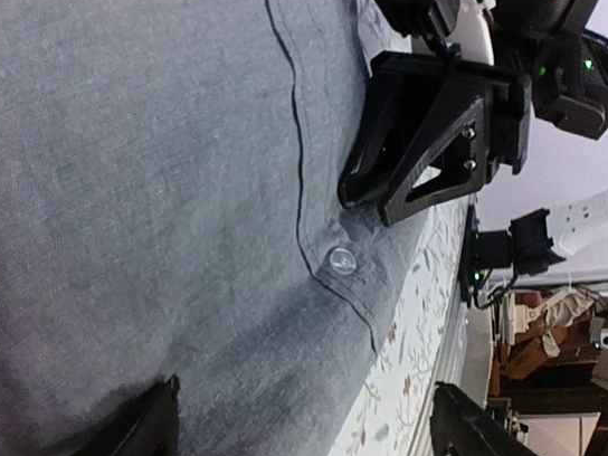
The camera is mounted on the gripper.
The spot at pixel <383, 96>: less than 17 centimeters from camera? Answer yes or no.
No.
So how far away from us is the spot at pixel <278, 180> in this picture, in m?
0.165 meters.
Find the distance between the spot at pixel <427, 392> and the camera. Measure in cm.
33.5 centimeters.
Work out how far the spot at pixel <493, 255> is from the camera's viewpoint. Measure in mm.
532 millimeters.
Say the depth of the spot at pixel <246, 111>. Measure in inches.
5.8 inches.
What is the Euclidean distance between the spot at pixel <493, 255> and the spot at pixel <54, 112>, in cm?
57.9 centimeters.
